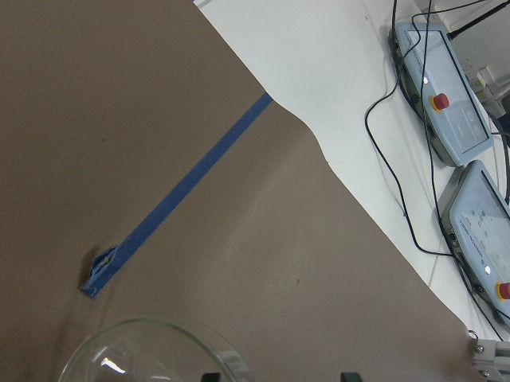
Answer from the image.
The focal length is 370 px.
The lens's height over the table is two hundred thirty-five millimetres.
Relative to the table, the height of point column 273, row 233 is zero millimetres.
